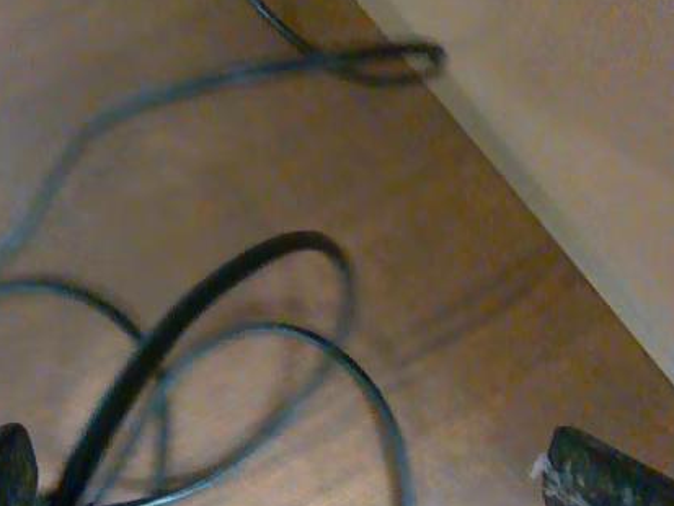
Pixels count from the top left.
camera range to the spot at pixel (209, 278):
28.0 cm.
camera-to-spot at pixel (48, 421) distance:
25.6 cm.
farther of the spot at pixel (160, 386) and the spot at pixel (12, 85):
The spot at pixel (12, 85).
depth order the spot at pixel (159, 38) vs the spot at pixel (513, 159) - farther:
The spot at pixel (159, 38).
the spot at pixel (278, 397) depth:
25.8 cm.
